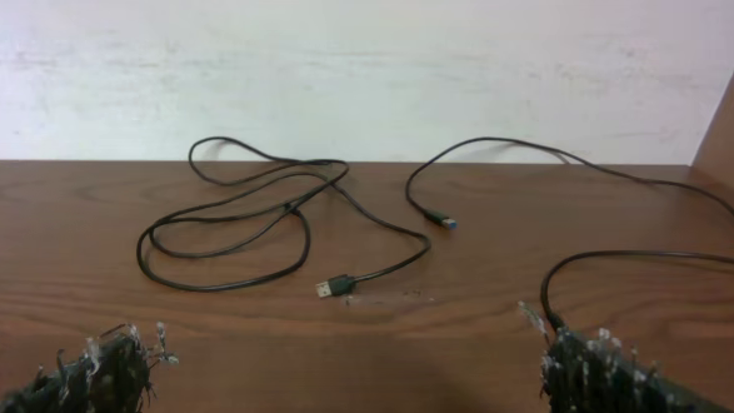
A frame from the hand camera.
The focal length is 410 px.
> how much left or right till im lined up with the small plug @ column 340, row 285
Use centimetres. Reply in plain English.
Approximately 0.3 centimeters to the right.
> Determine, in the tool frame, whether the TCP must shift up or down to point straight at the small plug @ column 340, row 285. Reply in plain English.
Go down.
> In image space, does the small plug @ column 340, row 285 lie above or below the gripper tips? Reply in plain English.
In the frame, the small plug @ column 340, row 285 is above the gripper tips.
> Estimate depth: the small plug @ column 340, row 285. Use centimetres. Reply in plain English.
35.7 centimeters or so.
